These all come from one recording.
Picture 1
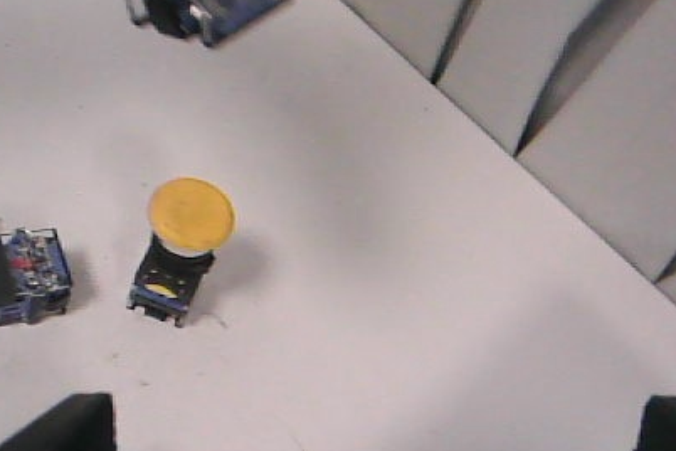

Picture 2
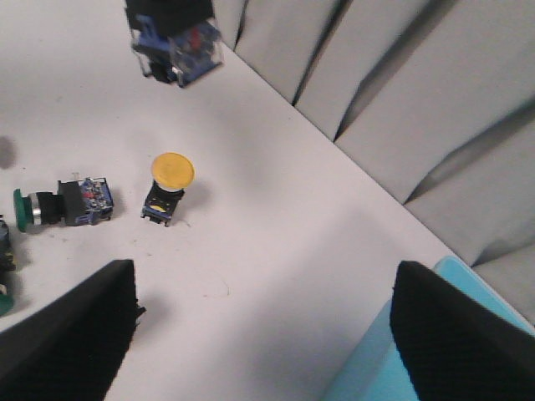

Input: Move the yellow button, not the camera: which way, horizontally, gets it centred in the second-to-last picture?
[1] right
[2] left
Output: [1]
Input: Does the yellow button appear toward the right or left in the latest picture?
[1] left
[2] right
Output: [1]
